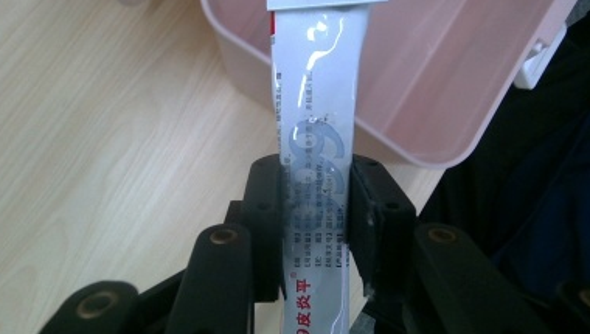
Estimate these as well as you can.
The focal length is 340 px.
what is distance of the box near column 433, row 75 to the camera
Answer: ~29.0 cm
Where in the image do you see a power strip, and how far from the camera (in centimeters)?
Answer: No power strip in this image
